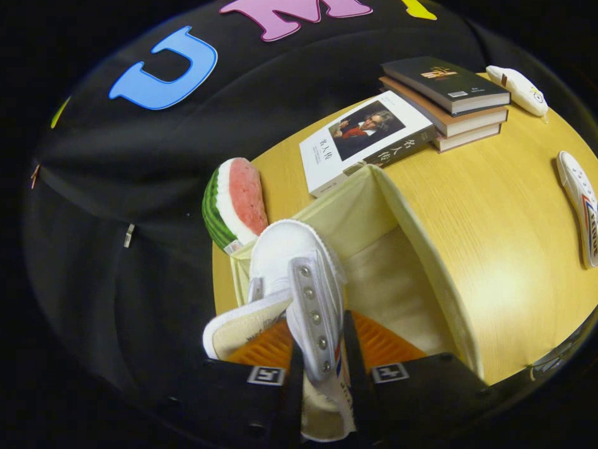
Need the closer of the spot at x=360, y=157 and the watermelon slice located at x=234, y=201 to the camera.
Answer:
The spot at x=360, y=157.
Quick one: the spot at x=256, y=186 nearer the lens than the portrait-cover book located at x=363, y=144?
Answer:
No.
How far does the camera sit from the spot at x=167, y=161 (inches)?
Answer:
24.5 inches.
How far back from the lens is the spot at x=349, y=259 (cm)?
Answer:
33.7 centimeters.
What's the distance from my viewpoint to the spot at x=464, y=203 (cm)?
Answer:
25.1 centimeters.
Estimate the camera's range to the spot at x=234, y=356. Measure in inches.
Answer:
3.3 inches.
